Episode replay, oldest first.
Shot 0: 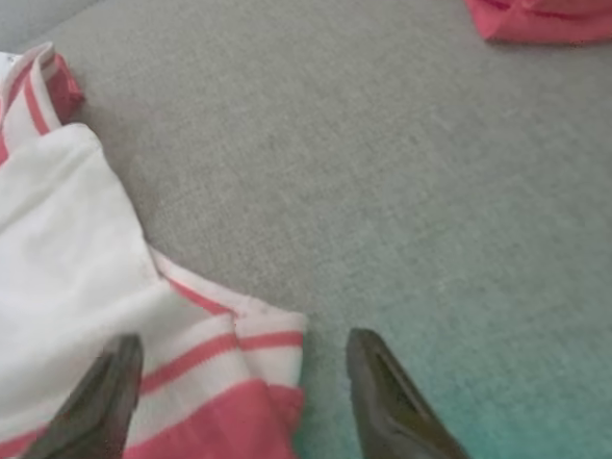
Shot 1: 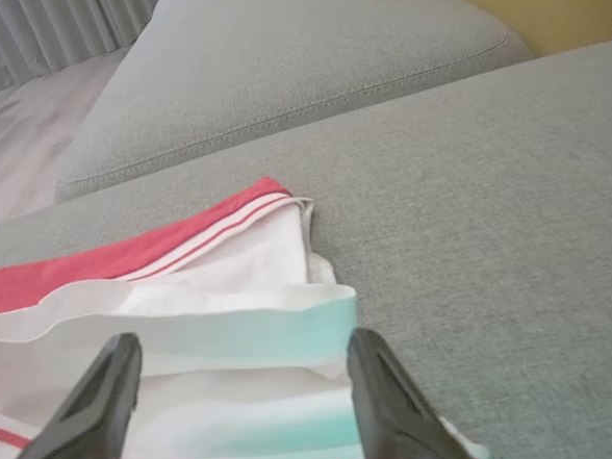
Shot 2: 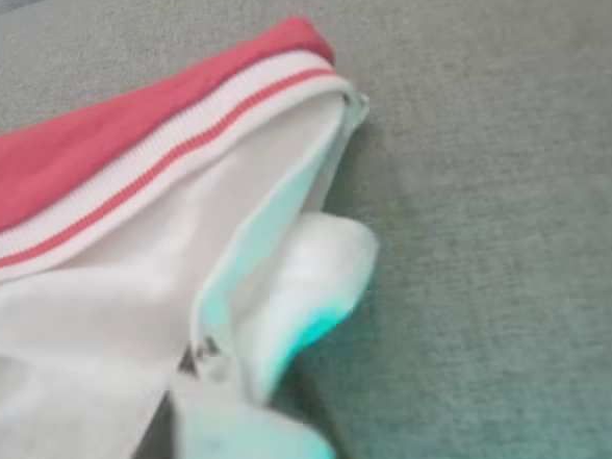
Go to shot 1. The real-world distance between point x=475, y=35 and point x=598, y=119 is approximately 33 cm.
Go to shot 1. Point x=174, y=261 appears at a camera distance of 21 cm.
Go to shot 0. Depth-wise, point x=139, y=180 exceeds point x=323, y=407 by 6 cm.
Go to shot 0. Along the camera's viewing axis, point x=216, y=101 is 19 cm out.
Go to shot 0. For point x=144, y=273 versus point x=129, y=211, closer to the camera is point x=144, y=273.
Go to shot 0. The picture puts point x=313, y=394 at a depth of 11 cm.
